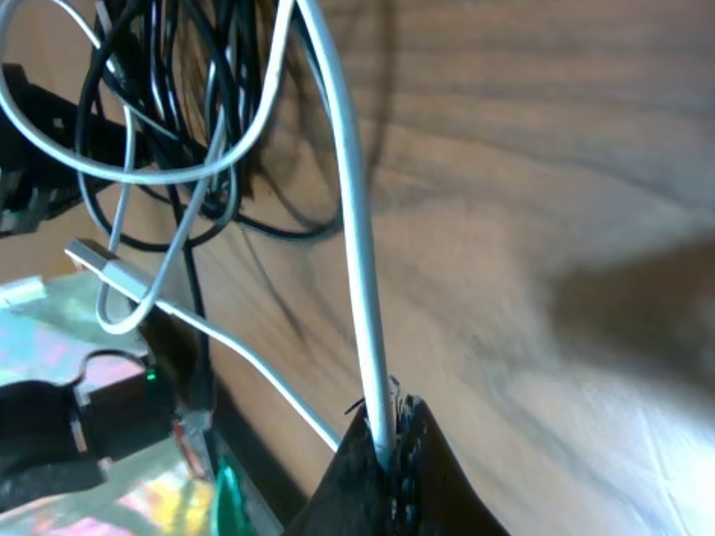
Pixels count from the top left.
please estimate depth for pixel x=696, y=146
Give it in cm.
6.7 cm

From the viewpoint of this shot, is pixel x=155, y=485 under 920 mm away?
yes

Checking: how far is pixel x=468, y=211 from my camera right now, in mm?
109 mm

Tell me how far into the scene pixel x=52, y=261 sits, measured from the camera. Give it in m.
0.903 m

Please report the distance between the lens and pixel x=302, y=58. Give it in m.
0.148 m

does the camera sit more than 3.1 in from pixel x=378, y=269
yes

